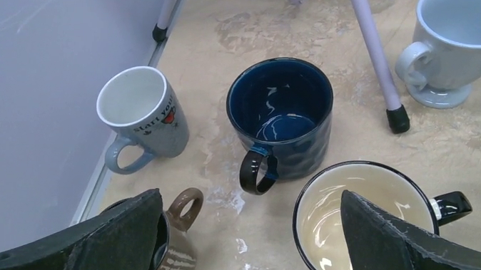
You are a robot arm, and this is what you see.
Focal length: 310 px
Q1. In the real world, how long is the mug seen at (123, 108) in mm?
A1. 92

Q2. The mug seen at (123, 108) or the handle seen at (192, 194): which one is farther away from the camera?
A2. mug

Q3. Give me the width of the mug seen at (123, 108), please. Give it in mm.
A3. 65

